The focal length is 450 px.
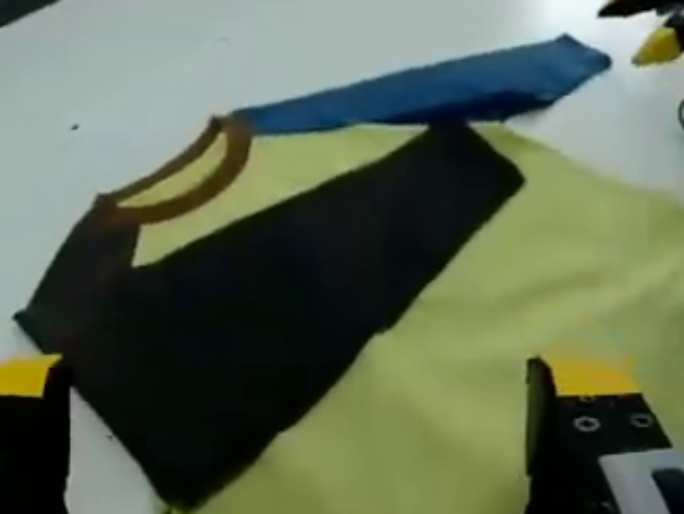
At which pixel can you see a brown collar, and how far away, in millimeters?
[187,173], 315 millimeters

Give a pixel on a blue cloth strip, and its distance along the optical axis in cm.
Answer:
[434, 86], 39.7 cm

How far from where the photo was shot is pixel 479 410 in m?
0.200

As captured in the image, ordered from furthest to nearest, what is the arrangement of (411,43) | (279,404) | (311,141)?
(411,43) → (311,141) → (279,404)

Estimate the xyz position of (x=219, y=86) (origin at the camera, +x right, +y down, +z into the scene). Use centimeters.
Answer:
(-11.9, -16.6, 40.8)

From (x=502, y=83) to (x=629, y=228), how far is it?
0.678 ft

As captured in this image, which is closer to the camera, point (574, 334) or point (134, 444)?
point (134, 444)

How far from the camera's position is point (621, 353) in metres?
0.212

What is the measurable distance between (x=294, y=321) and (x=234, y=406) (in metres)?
0.056

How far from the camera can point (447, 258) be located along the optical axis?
0.263m

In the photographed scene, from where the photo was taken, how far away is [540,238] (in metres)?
0.272

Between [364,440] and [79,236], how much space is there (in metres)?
0.223

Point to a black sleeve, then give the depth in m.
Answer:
(264,292), 0.246 m

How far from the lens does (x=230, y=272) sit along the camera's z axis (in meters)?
0.254

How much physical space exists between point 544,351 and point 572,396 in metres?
0.138

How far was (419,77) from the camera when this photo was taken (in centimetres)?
41.0

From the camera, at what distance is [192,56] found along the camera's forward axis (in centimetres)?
46.1

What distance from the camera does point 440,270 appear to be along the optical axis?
0.847 ft

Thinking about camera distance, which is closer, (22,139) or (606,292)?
(606,292)

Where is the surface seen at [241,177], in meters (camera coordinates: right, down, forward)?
(-0.071, -0.056, 0.311)
